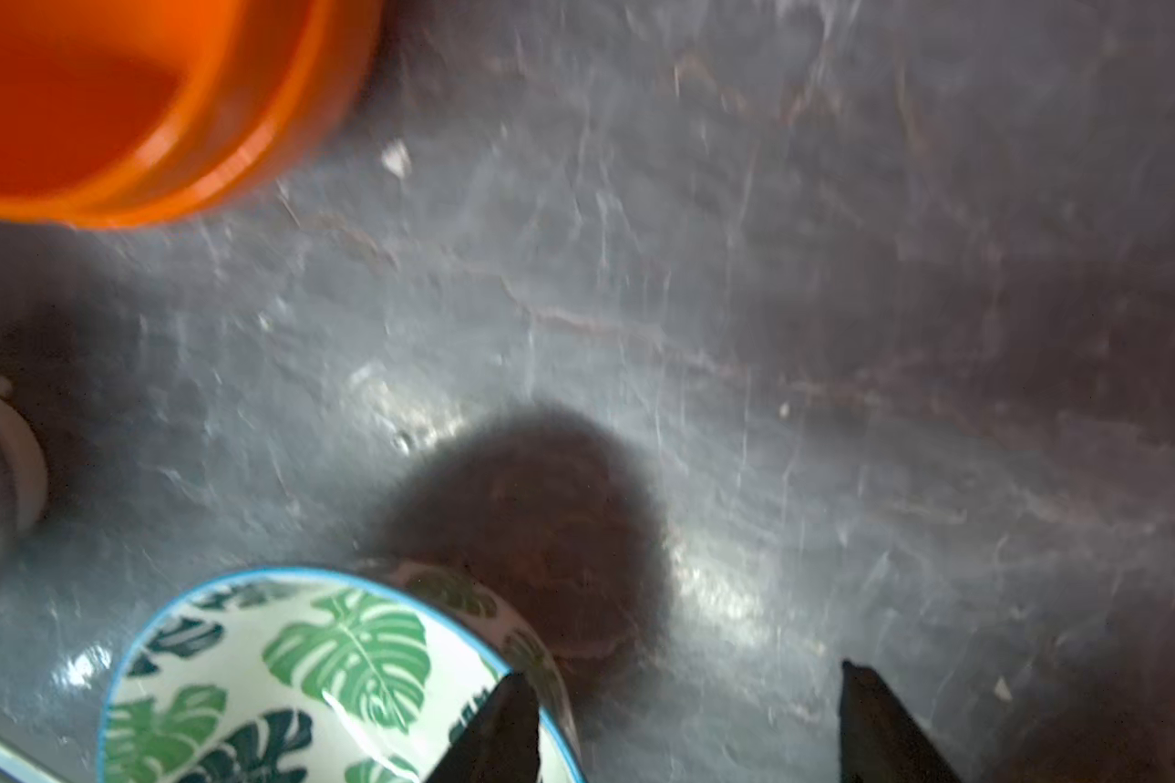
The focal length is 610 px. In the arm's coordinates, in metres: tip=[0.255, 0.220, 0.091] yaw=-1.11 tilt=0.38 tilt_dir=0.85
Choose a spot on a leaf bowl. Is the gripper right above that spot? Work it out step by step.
Leaf bowl: at (297, 686)
Spot straight below the gripper: (724, 520)
Offset right in the picture: about -0.118 m
Offset up in the picture: about -0.045 m
Picture right, in the arm's axes = (cos(yaw), sin(yaw)) = (cos(-1.11), sin(-1.11)) = (0.445, -0.896)
Picture up, in the arm's axes = (-sin(yaw), cos(yaw)) = (0.896, 0.445)
Move = offset right * picture right + offset up * picture up = -0.118 * (0.445, -0.896) + (-0.045) * (0.896, 0.445) = (-0.093, 0.086) m
New position = tip + move = (0.255, 0.220) + (-0.093, 0.086) = (0.162, 0.306) m
Distance to move = sqrt((-0.093)^2 + 0.086^2) = 0.127 m
Lined up (within 0.02 m)? 0.127 >= 0.02, so no
